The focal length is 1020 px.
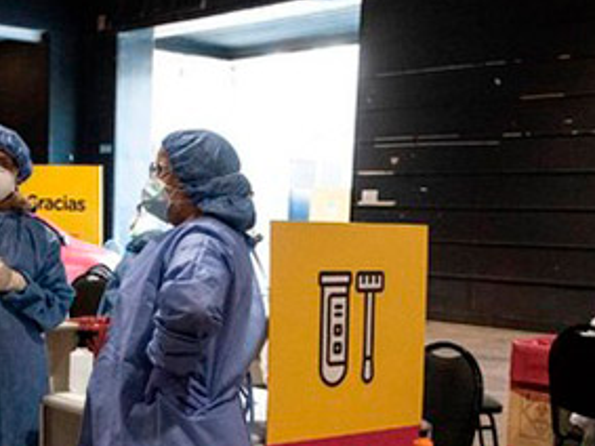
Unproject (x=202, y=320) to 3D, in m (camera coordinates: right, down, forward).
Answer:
(-0.20, 0.20, 2.12)

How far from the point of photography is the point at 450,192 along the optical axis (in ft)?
37.0

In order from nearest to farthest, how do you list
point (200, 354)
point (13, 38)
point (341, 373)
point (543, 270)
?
point (200, 354) < point (341, 373) < point (543, 270) < point (13, 38)

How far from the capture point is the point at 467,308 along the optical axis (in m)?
11.3

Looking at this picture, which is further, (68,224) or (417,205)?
(417,205)

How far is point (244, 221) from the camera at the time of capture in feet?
7.80

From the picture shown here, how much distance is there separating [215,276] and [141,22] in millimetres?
13609

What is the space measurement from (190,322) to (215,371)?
0.16m

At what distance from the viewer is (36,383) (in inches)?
131

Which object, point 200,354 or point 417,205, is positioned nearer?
point 200,354

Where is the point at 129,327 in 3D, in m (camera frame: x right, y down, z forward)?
(-0.37, 0.23, 2.24)

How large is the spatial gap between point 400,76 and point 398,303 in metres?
9.21

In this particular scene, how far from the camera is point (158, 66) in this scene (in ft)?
53.9

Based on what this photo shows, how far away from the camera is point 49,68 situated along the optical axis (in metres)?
15.9

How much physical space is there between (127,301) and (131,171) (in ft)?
45.6

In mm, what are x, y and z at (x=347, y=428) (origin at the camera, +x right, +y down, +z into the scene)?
(131, 537, 2675)

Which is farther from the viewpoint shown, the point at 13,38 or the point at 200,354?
the point at 13,38

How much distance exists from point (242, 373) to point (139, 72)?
14.1 meters

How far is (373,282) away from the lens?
272 cm

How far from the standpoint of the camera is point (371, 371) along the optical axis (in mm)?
2723

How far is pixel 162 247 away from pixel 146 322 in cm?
17

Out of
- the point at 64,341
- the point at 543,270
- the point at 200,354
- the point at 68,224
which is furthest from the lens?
the point at 543,270

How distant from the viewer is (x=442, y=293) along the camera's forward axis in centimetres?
1149
